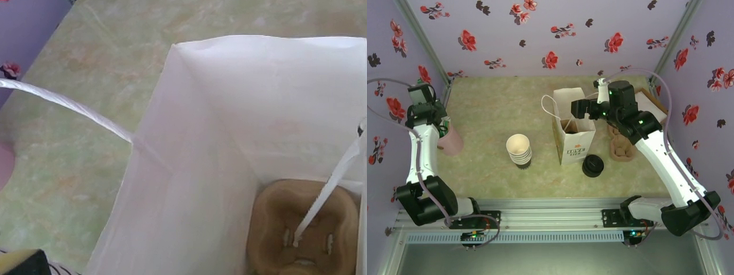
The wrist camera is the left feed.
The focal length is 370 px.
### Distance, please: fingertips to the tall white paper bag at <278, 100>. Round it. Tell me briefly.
0.17 metres in a straight line.

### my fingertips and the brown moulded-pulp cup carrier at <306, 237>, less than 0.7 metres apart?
yes

